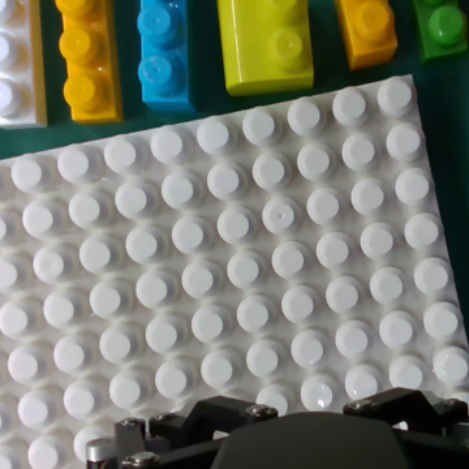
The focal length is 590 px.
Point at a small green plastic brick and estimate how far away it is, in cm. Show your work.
Position in the image: (443, 28)
Edge pixels: (419, 31), (467, 23)
Apparent size = sqrt((467 - 419)**2 + (31 - 23)**2) = 49 px
True size ~ 3.3 cm
Depth = focal length * true size / apparent size = 590 * 3.3 / 49 = 39.7 cm
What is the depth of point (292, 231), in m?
0.413
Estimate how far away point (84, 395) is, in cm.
41.2
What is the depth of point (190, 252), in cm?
41.1
